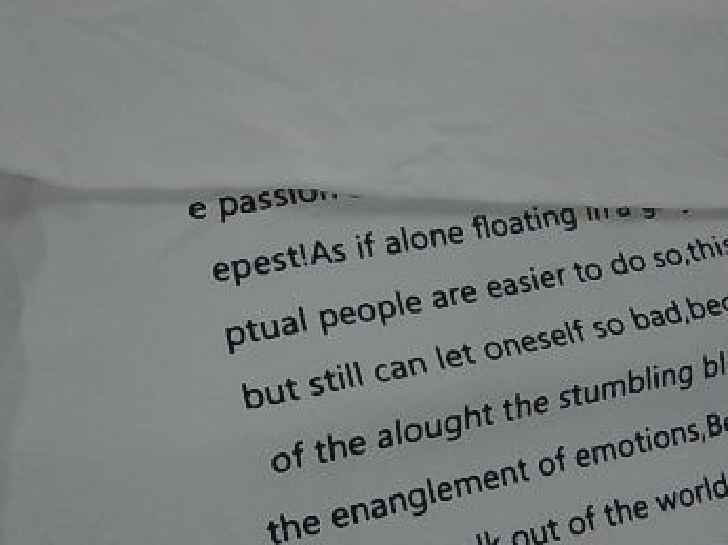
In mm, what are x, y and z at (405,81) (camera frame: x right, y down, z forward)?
(15, -70, 366)

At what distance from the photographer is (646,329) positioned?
37.3cm

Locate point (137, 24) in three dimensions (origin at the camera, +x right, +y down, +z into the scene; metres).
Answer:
(-0.078, -0.086, 0.340)

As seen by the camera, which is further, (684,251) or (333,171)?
(684,251)

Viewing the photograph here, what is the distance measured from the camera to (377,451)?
1.086ft

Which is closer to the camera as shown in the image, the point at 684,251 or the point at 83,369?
the point at 83,369

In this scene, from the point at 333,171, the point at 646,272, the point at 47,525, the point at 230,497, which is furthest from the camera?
the point at 646,272

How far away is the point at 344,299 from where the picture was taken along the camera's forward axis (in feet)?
1.117

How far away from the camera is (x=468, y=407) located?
0.344 m

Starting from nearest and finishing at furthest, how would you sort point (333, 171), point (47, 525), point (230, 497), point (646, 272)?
point (47, 525), point (230, 497), point (333, 171), point (646, 272)

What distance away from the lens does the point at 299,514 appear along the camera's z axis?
1.044 ft

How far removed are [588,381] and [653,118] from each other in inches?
4.37

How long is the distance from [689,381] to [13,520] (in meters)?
0.246

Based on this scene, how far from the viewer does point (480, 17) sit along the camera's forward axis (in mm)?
383

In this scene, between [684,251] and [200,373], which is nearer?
[200,373]

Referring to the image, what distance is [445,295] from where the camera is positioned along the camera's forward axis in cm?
35.3

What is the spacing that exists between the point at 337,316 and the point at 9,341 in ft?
0.357

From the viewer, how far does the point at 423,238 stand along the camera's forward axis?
14.01 inches

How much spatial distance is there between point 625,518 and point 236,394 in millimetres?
149

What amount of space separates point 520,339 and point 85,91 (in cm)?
17.5

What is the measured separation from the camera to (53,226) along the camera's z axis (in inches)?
12.39

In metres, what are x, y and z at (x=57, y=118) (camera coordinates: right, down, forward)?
(-0.101, -0.051, 0.323)

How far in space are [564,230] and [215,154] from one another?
0.440ft
